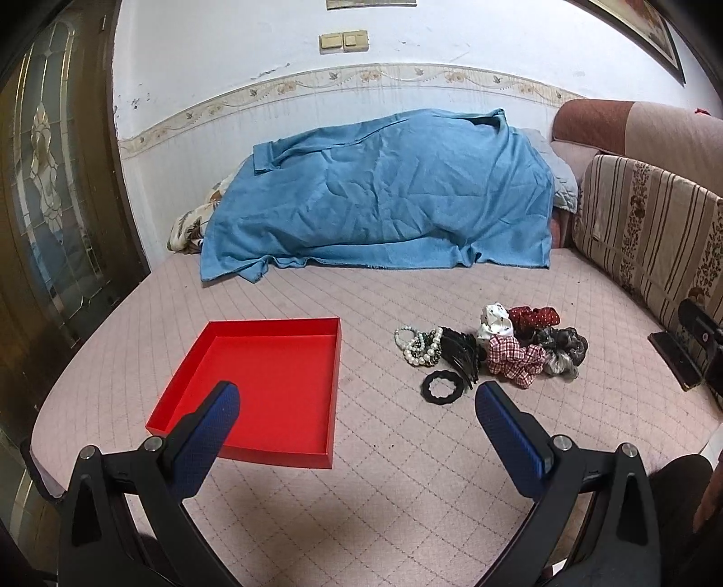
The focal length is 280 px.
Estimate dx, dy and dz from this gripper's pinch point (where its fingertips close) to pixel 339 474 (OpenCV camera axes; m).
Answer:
(-0.020, 0.143, 0.118)

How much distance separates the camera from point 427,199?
622 millimetres

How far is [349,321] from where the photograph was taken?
0.484 m

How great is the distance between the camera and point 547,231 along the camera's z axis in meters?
0.608

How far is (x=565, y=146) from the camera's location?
0.665 m

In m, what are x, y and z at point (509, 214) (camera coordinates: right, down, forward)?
(0.404, -0.238, 0.642)

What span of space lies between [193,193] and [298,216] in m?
0.669

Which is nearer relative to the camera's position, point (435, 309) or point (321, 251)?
point (435, 309)

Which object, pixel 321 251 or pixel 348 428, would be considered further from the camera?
pixel 321 251

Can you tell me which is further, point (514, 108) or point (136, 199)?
point (136, 199)

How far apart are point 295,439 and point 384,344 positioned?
0.204 m

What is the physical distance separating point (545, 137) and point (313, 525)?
4.264ft

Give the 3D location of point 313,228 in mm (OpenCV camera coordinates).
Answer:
(-110, -183, 662)

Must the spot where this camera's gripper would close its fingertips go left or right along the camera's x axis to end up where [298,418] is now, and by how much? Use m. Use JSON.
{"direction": "left", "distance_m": 0.072}

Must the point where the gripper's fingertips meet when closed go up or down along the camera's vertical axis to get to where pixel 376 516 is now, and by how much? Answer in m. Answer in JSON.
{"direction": "down", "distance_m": 0.168}

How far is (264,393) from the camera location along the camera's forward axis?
346 mm

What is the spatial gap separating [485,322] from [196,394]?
0.431 metres

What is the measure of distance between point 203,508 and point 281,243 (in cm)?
61.7

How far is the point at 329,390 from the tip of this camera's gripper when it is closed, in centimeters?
23.7

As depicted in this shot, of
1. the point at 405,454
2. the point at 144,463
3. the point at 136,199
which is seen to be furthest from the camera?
the point at 136,199

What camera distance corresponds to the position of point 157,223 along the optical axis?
103.1 centimetres

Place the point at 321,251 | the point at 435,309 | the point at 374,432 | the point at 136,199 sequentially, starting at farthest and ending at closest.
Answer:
1. the point at 136,199
2. the point at 321,251
3. the point at 435,309
4. the point at 374,432

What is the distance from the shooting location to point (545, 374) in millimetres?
332

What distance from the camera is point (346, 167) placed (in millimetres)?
708

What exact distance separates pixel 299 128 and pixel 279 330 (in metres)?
0.777

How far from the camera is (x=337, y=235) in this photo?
0.670 metres

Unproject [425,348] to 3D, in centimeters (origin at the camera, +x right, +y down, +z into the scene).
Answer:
(10.0, 6.8, 40.2)
